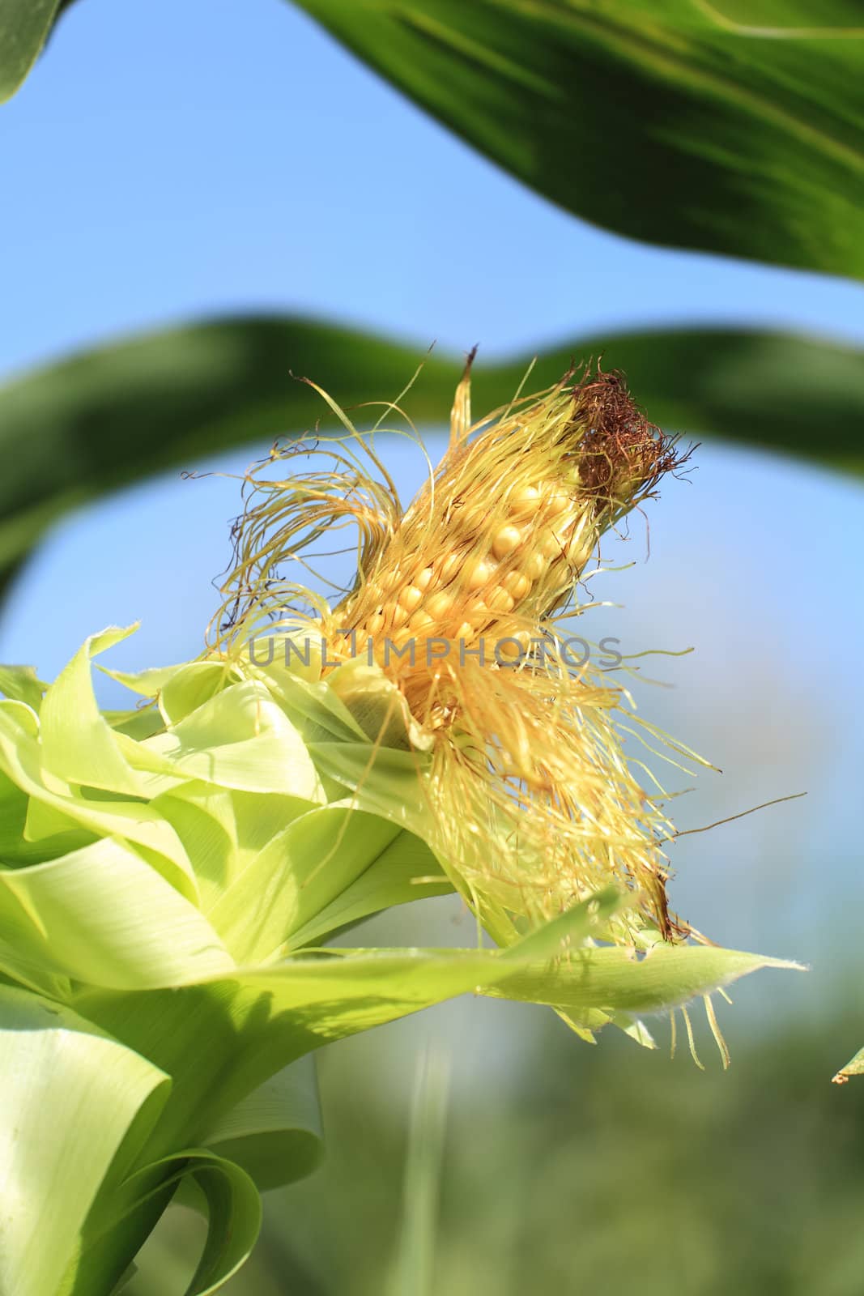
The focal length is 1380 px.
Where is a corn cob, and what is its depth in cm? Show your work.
Location: (473, 589)
Opposite edges: (466, 375), (559, 911)
Size in the image = √((559 - 466)² + (911 - 375)²) = 544 px
Actual size ≈ 11.9 cm
Distance from the camera = focal length · actual size / size in the image = 1380 · 11.9 / 544 = 30.2 cm
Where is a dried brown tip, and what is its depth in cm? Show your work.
Location: (618, 442)
Opposite edges: (597, 367), (636, 494)
Size in the image = √((636 - 597)² + (494 - 367)²) = 133 px
Actual size ≈ 3.0 cm
Distance from the camera = focal length · actual size / size in the image = 1380 · 3.0 / 133 = 31.1 cm
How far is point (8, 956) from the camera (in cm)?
25.9
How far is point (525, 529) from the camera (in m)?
0.301
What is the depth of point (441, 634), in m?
0.297
